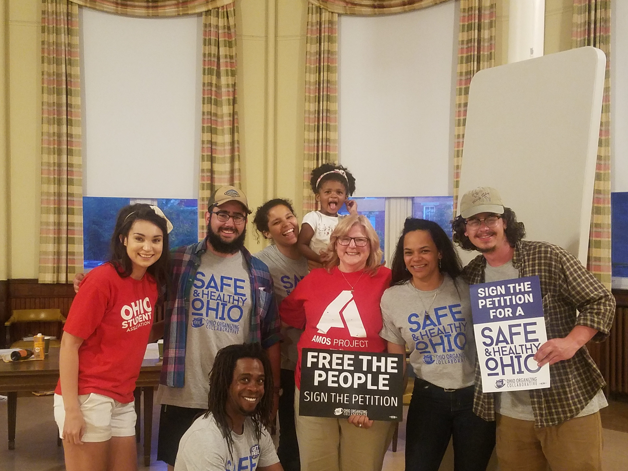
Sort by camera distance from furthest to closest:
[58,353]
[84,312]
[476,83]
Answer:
[58,353]
[476,83]
[84,312]

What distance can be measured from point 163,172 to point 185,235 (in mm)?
796

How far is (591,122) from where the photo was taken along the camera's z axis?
2.45 m

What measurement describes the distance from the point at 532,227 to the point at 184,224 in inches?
191

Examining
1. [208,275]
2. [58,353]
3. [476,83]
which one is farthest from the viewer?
[58,353]

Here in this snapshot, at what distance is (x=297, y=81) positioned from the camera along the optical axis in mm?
6683

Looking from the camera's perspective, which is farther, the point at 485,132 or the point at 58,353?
the point at 58,353

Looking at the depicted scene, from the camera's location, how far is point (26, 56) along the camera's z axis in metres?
6.33

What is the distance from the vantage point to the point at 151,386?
3.77 meters

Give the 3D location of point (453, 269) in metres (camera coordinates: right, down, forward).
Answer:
(0.60, 0.15, 2.35)

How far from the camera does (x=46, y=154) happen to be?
623 centimetres

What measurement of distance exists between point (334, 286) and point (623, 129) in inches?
170

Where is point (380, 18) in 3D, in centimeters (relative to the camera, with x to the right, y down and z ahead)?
(78, -256, 646)

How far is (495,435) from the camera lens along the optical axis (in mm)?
2225

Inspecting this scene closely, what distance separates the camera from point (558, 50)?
5588 mm

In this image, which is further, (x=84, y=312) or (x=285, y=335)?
(x=285, y=335)

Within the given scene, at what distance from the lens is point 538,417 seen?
203 cm

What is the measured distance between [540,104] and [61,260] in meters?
5.43

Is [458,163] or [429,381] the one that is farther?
[458,163]

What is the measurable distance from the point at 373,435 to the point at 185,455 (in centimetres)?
78

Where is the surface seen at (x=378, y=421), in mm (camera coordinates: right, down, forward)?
(271, 781, 2288)

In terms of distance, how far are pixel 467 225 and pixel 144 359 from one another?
2.55 meters

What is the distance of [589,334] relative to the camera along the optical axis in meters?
2.00
